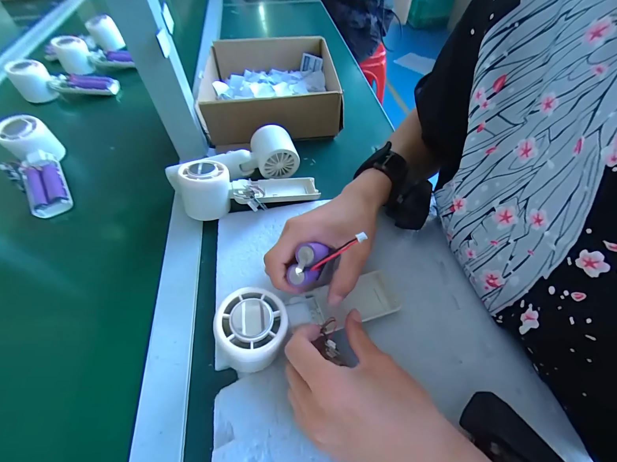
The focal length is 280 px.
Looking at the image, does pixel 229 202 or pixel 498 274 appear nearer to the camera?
pixel 498 274

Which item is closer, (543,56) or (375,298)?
(543,56)

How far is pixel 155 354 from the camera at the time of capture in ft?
0.857

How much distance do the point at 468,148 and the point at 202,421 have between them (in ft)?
1.026

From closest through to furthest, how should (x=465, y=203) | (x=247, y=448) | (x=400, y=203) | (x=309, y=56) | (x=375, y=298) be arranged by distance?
(x=247, y=448), (x=465, y=203), (x=375, y=298), (x=400, y=203), (x=309, y=56)

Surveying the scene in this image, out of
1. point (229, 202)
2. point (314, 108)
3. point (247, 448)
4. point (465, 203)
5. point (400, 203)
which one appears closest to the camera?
point (247, 448)

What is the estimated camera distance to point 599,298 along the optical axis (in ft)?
0.569

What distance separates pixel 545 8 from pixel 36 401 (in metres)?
0.829

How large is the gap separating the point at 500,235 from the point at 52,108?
0.766 metres

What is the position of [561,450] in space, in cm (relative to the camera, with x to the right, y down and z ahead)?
(19.4, 16.8, 21.5)

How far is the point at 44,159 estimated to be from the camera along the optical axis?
39.5 cm

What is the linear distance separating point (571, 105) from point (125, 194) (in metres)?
0.495

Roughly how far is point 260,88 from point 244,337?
41.1cm

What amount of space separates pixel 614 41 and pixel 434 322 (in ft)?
0.756

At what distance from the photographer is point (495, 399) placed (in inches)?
8.04

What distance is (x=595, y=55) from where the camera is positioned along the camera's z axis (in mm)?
160

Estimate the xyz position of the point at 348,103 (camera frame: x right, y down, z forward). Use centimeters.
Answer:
(6.7, -21.7, 47.7)

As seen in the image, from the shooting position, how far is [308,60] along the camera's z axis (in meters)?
0.518

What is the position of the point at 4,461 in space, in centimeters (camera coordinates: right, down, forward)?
(-46.9, 35.6, 43.2)

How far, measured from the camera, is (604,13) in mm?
157

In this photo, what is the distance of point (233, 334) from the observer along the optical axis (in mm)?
208

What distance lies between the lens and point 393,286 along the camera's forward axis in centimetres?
29.0

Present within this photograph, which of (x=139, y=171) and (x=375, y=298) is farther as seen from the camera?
(x=139, y=171)
